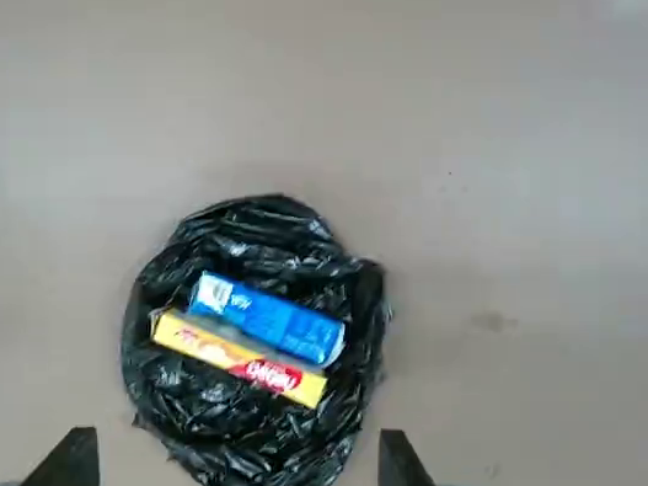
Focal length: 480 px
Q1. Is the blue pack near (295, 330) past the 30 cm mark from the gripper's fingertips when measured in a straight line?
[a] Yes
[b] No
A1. [a]

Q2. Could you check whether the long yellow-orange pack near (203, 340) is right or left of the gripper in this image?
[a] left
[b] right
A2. [a]

